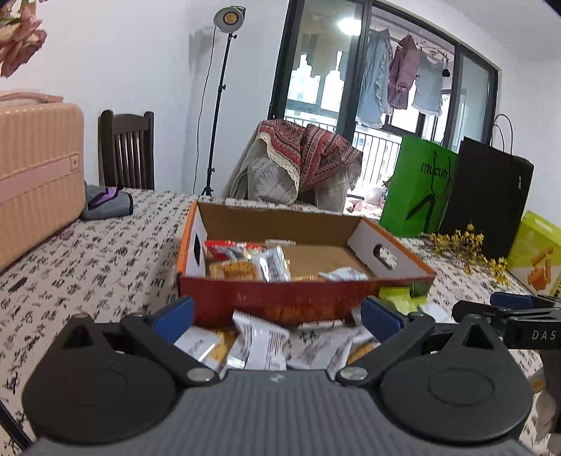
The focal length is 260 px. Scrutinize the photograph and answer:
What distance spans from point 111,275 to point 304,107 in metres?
2.857

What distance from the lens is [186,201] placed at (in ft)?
2.046

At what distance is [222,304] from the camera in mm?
248

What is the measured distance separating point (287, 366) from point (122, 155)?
92.7cm

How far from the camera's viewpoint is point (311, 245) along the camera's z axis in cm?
50.7

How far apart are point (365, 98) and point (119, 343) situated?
9.348ft

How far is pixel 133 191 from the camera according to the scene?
647 mm

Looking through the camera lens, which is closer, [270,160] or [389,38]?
[270,160]

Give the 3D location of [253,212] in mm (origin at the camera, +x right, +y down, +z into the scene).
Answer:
(-43, -37, 456)

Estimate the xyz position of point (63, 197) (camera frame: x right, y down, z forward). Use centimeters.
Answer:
(-38.6, -6.6, 35.0)

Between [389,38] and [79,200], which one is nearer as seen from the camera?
[79,200]

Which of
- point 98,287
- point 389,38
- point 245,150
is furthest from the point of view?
point 389,38

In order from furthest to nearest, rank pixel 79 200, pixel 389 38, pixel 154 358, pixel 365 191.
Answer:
1. pixel 365 191
2. pixel 389 38
3. pixel 79 200
4. pixel 154 358

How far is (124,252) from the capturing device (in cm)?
36.4

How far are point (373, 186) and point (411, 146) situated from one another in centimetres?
332.5

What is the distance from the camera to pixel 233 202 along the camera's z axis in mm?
682

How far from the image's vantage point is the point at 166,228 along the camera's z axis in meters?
0.473

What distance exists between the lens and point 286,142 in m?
1.183

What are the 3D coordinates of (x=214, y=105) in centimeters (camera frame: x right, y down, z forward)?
(-42.5, -85.1, 156.1)

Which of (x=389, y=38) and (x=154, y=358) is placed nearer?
(x=154, y=358)

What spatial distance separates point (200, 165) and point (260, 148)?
28.04 inches

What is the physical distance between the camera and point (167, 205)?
1.900 ft

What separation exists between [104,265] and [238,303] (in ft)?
0.747
